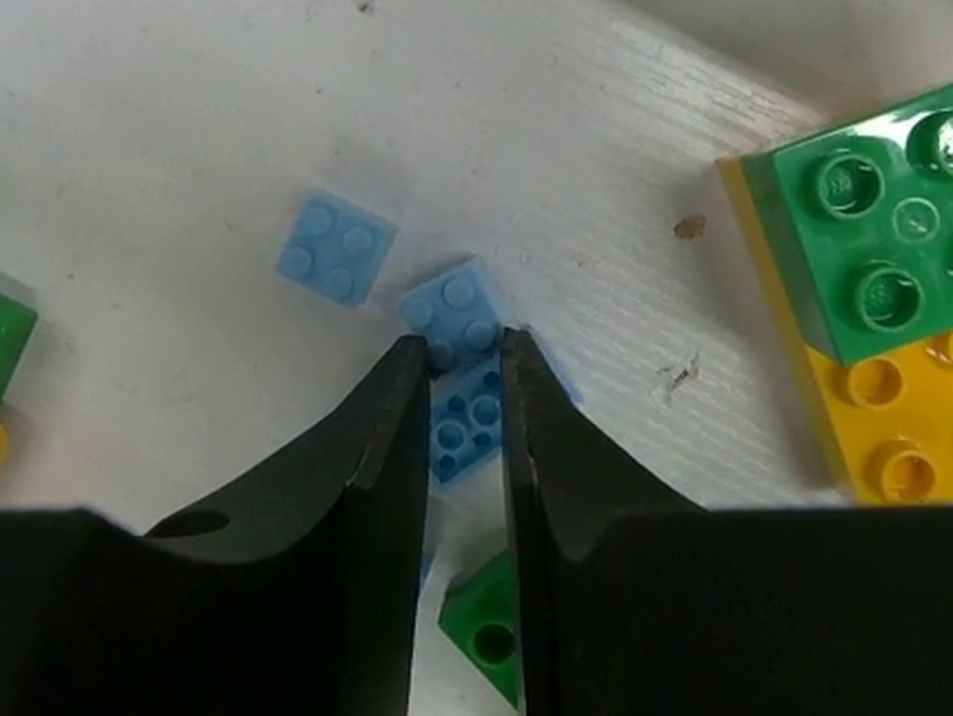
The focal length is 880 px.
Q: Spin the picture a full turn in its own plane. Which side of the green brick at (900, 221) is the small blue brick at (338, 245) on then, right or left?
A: left
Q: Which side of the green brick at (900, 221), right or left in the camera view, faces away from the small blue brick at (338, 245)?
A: right
